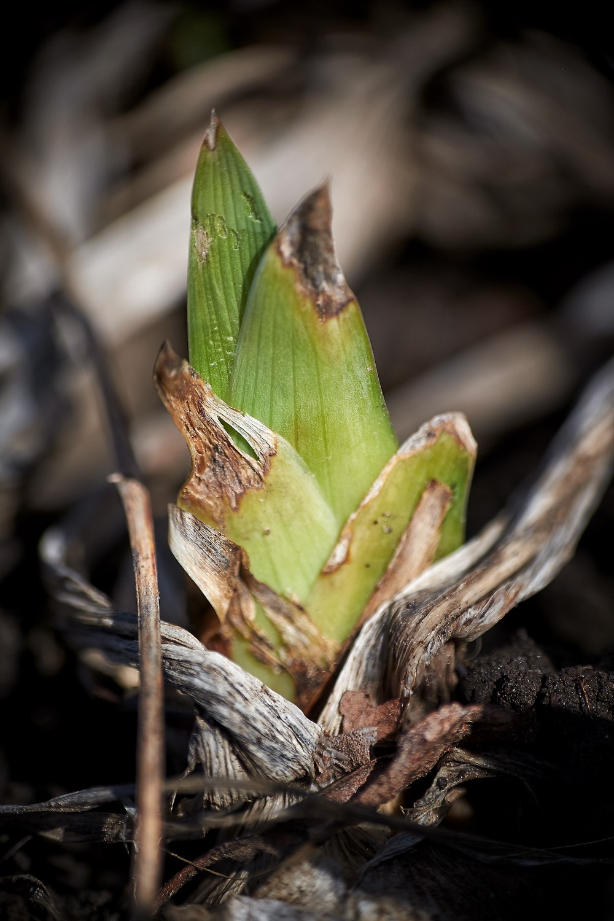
Q1. what length is the dried leaf sheath at pixel [252, 526]
A rough figure will do.
A1. I make the dried leaf sheath at pixel [252, 526] about 5 centimetres.

Q2. how far away is the emerging plant sprout at pixel [294, 441] from the camera in this shot
A rough figure will do.
A2. The depth is 10 centimetres.

Q3. How long is the curled dry leaf at pixel [242, 600] physically? A rough figure will do.
A3. around 3 centimetres

Q4. How wide is the dried leaf sheath at pixel [252, 526], for grasping purposes? A rough figure will do.
A4. About 2 centimetres, judging by the image.

Q5. How wide is the emerging plant sprout at pixel [294, 441], for grasping purposes? A rough figure will do.
A5. 3 centimetres

